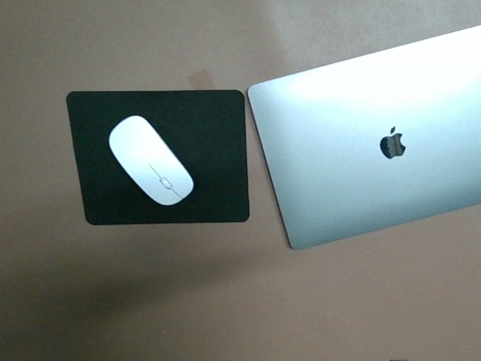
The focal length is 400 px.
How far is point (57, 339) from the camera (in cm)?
55.1
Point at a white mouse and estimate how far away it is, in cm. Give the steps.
Position in the image: (138, 147)
Endpoints: (119, 123), (180, 201)
Size in pixels = sqrt((180 - 119)**2 + (201 - 123)**2) = 99 px
Actual size ~ 11.3 cm
Distance = focal length * actual size / size in pixels = 400 * 11.3 / 99 = 45.7 cm
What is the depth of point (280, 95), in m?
0.463
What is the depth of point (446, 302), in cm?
56.3
